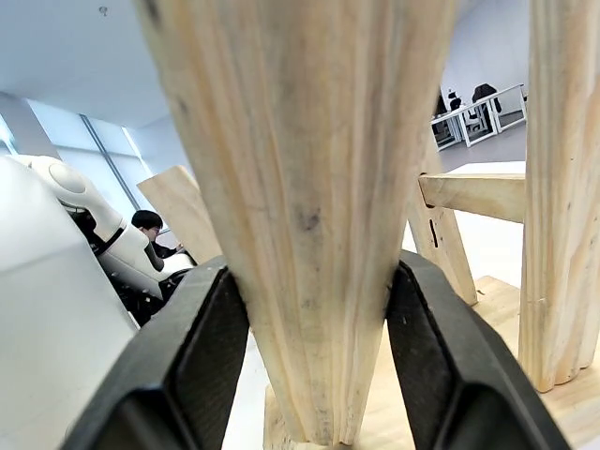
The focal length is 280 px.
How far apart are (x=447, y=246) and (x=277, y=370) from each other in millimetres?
196

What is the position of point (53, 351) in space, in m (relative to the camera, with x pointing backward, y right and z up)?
(-0.192, -0.175, -0.076)

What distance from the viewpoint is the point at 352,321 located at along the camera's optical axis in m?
0.083

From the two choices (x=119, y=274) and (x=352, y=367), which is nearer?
(x=352, y=367)

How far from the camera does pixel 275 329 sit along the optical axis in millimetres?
87

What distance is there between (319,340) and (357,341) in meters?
0.013

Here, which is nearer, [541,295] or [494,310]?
[541,295]

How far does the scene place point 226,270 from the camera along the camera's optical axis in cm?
7.7

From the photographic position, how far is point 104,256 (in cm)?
33.6

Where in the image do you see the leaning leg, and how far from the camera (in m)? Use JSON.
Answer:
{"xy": [314, 234], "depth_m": 0.063}

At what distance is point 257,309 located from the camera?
0.083 meters

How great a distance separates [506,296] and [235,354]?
25.1cm

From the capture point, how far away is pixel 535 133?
4.42 inches

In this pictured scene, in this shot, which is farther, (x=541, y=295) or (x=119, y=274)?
(x=119, y=274)

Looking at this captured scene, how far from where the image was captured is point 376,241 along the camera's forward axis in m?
0.067

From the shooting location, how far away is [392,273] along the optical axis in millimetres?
77

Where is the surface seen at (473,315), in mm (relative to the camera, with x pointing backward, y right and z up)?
(-61, 35, -16)
